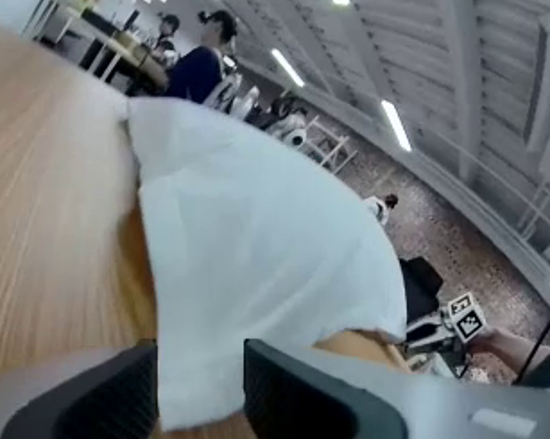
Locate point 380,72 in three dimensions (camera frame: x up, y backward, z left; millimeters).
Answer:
(2354, -4185, -1825)

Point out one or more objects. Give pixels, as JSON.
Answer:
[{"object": "cloth", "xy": [255, 241]}]

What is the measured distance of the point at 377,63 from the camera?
4032 mm

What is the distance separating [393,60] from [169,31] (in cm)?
326.6

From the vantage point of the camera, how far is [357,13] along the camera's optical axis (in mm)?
3299

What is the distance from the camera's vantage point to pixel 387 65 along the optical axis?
405.5cm

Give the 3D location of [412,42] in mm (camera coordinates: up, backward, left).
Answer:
(2191, -3074, -1867)

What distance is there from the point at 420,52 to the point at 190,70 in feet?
10.52

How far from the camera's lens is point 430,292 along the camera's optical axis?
219.5cm

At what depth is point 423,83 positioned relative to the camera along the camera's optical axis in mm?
3699

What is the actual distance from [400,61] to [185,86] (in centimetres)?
363.5

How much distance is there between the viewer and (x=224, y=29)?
1.56m

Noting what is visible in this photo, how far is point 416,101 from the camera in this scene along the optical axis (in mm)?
4305

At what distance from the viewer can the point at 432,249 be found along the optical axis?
4693 millimetres
